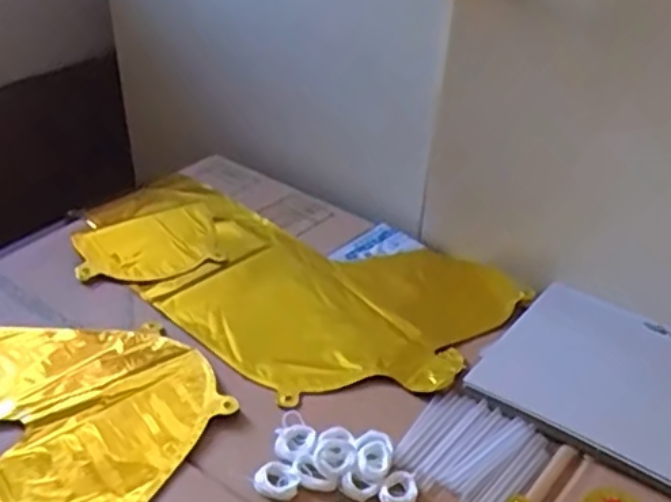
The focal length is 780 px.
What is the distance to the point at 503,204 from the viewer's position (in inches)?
28.06

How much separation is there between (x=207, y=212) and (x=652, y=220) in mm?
394

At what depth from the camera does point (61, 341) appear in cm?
58.0

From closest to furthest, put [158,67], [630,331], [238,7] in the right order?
[630,331] → [238,7] → [158,67]

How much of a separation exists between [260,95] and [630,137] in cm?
81.8

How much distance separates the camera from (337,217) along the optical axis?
2.551 feet

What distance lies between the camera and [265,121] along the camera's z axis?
139.2 cm

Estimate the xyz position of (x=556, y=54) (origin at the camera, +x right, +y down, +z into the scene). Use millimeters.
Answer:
(175, -152, 643)

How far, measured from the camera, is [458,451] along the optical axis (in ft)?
1.667

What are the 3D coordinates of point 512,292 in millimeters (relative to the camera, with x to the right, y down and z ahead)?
(154, 38, 673)

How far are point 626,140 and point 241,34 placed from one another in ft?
2.536

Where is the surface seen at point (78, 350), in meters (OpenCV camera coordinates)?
(-0.190, 0.075, 0.573)

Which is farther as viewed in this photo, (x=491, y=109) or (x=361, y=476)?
(x=491, y=109)

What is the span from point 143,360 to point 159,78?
2.950 ft

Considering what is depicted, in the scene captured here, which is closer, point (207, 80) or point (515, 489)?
point (515, 489)

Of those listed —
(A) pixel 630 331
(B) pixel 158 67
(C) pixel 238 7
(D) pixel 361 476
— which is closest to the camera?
(D) pixel 361 476

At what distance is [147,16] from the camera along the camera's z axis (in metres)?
1.212

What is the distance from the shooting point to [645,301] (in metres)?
0.680

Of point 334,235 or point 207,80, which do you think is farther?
point 207,80

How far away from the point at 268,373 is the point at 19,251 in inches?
11.00

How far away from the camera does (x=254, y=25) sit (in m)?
1.263

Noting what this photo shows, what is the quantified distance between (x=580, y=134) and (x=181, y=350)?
0.373 metres

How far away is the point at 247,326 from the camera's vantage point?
0.608 metres
